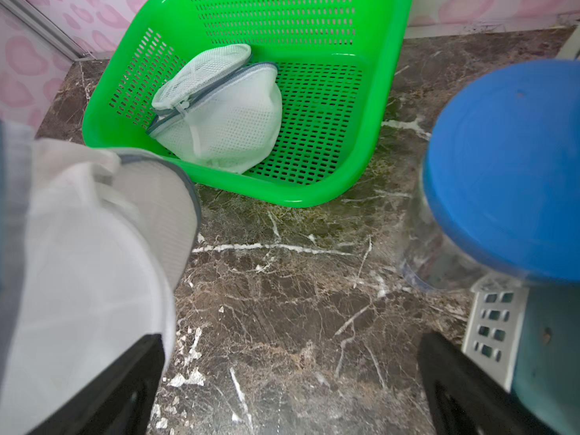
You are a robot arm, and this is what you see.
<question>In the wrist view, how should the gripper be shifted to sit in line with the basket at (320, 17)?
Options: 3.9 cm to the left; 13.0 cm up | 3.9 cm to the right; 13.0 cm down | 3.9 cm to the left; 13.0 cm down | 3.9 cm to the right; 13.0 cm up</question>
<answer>3.9 cm to the right; 13.0 cm up</answer>
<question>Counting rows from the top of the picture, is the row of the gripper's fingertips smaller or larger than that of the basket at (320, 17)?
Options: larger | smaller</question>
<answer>larger</answer>
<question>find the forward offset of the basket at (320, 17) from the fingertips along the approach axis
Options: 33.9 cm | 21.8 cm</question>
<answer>33.9 cm</answer>
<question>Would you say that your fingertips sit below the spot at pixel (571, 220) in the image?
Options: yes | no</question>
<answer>yes</answer>
